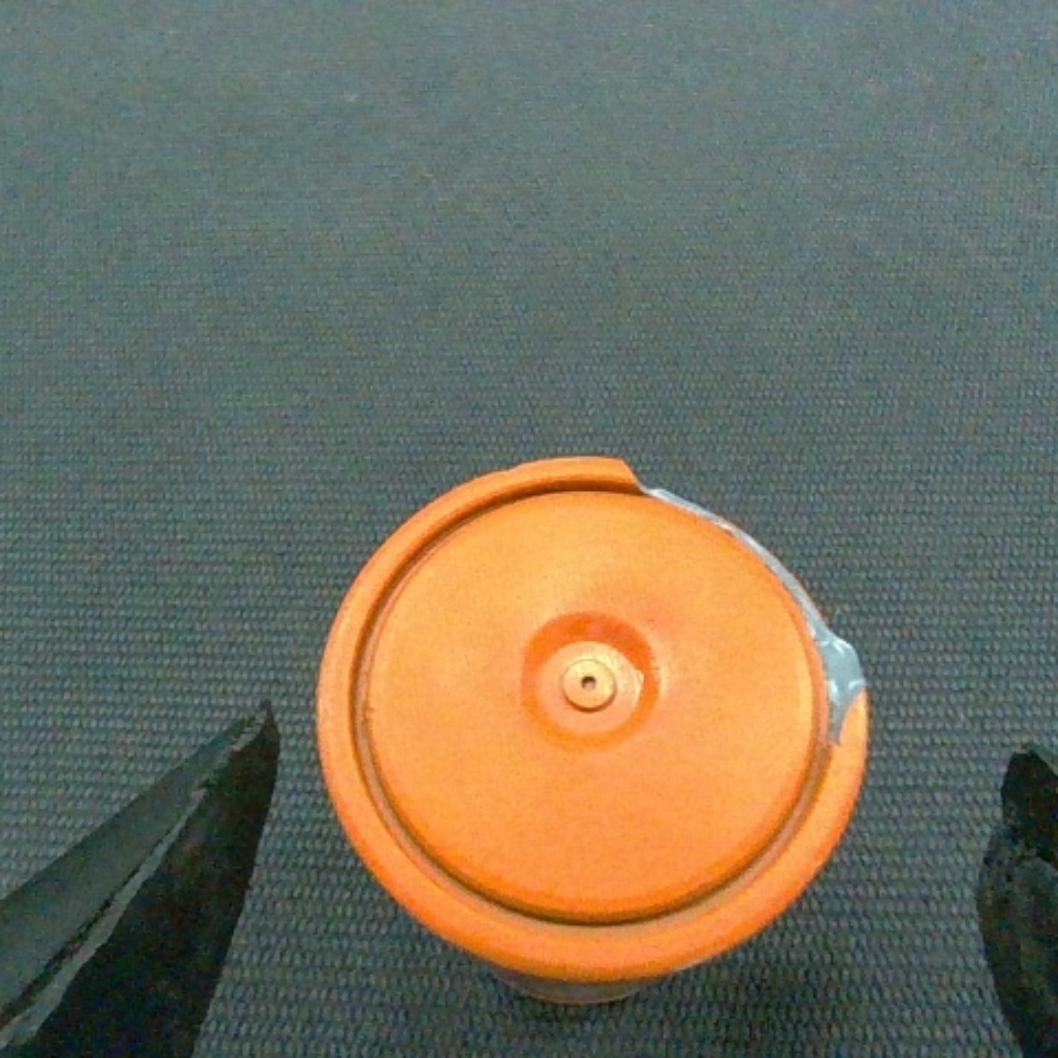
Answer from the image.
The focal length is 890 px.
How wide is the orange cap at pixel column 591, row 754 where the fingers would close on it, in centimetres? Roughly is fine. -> 5cm.
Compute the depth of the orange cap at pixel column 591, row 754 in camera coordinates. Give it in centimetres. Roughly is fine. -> 7cm.
